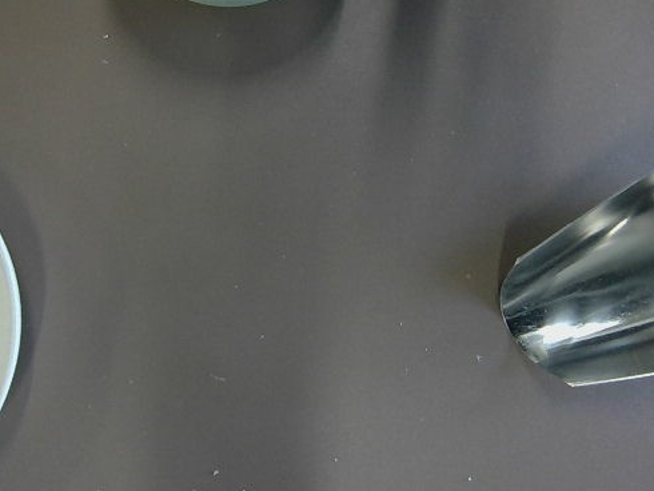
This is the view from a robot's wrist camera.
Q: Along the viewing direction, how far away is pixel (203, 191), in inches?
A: Maybe 13.3 inches.
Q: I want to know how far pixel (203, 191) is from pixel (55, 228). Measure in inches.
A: It's about 3.4 inches.
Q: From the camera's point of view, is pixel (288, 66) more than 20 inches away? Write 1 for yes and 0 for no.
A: 0
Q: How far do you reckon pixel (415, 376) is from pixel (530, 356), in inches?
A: 2.4 inches
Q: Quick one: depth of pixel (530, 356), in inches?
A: That's 13.1 inches.
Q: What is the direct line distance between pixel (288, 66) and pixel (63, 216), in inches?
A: Close to 6.0 inches.
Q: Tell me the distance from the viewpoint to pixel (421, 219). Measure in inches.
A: I'd say 13.2 inches.
